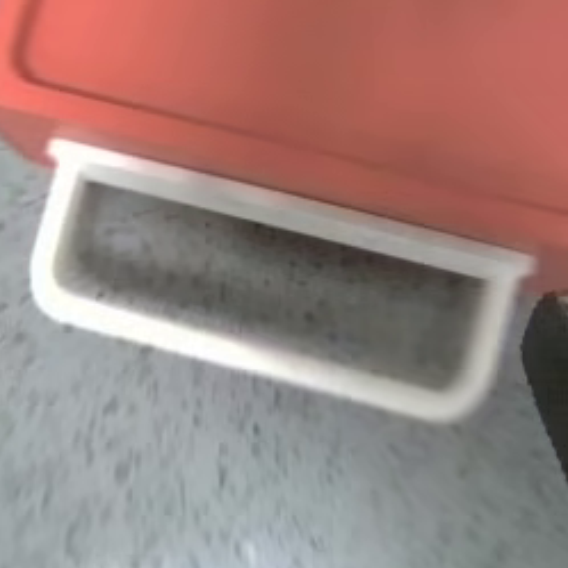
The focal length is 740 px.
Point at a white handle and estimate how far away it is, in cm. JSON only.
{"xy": [491, 263], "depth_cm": 21.6}
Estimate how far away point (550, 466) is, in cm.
26.5
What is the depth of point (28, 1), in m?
0.210
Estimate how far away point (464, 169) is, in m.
0.197
